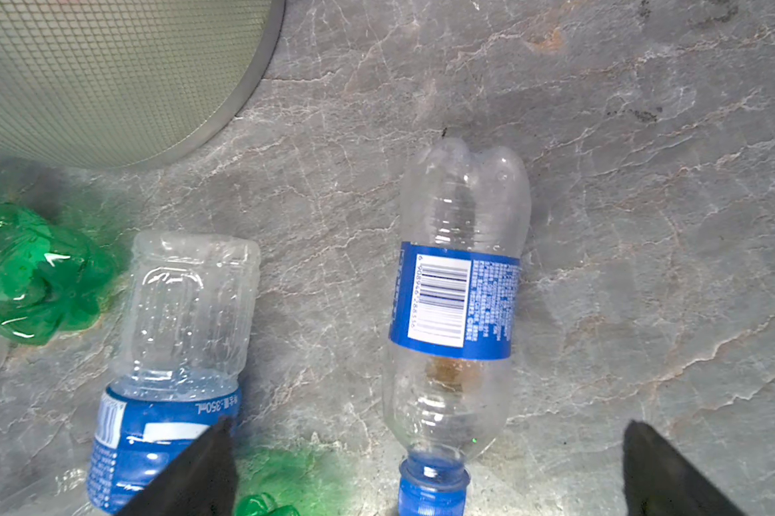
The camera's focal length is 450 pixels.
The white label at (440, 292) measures 2.4 cm across.
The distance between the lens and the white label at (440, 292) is 19.3 cm.
